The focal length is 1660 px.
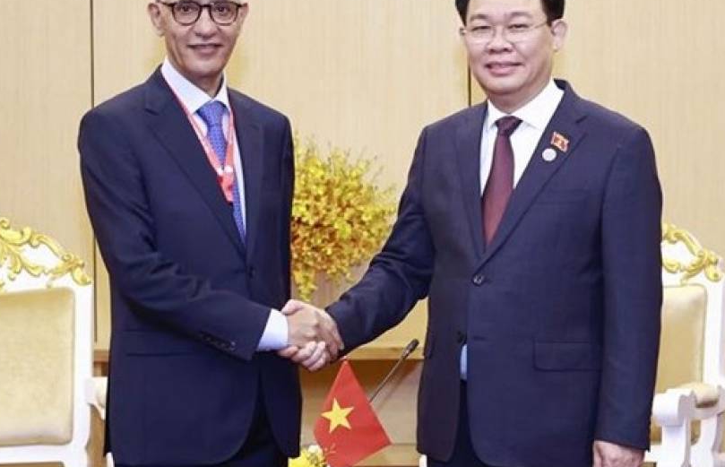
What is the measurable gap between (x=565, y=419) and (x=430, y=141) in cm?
63

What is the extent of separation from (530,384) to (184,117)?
0.84 metres

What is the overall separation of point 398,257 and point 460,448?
482 mm

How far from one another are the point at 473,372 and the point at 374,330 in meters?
0.44

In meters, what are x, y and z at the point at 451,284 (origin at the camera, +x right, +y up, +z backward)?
(0.16, -0.09, -3.09)

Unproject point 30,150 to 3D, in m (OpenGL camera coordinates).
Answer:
(-1.07, 0.27, -5.37)

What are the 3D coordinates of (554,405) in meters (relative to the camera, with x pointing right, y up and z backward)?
(0.35, -0.31, -3.01)

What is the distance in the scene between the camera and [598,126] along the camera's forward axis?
309cm

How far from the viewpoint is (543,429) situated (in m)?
3.00

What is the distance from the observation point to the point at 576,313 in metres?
3.01

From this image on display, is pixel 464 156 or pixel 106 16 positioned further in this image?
pixel 106 16

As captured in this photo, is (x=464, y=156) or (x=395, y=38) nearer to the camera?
(x=464, y=156)

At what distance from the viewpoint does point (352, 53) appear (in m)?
5.41

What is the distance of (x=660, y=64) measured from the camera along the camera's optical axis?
214 inches

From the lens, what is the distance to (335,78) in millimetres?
5414

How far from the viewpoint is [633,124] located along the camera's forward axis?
312 centimetres

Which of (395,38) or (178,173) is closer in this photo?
(178,173)

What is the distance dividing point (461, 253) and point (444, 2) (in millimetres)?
2456

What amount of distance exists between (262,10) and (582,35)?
1045mm

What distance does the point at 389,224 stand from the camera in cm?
511

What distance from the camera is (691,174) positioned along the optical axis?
17.9 ft
